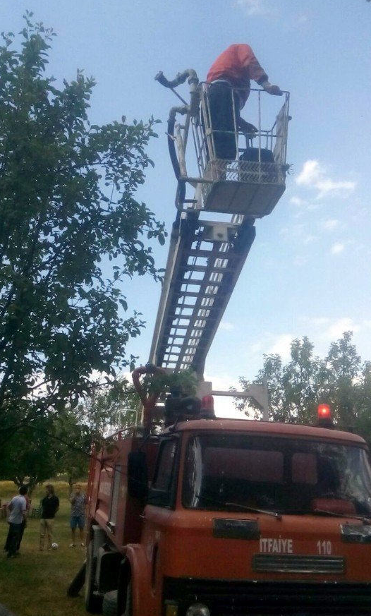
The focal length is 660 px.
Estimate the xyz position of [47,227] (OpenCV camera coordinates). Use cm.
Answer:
(-142, -83, 686)

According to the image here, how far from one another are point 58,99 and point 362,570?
5.29 m

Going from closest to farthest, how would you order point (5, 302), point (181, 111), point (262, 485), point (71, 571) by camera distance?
point (262, 485)
point (5, 302)
point (181, 111)
point (71, 571)

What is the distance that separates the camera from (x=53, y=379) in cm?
655

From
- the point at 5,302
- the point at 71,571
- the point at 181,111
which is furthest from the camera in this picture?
the point at 71,571

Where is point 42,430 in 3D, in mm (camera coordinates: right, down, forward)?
(-1420, 1213, 6626)

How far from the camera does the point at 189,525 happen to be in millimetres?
4442

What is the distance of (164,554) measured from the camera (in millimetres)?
4555

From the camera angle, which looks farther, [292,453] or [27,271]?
[27,271]

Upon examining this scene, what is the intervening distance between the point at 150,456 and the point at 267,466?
160 cm

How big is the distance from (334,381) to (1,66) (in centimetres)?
2851

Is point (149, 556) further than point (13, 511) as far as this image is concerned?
No

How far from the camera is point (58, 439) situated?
6840 mm

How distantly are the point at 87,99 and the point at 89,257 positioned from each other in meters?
1.72

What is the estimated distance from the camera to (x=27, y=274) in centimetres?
664

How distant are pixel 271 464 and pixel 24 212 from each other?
3400 mm

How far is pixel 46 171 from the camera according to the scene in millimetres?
6716

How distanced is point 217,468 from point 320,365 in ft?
94.6

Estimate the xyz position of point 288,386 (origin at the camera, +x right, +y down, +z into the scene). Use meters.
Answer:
(4.39, 3.35, 28.38)

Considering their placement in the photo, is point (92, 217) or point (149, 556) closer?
point (149, 556)

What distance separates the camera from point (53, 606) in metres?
9.67

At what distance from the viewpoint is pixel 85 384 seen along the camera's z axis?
6661mm

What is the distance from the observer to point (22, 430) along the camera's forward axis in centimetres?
699
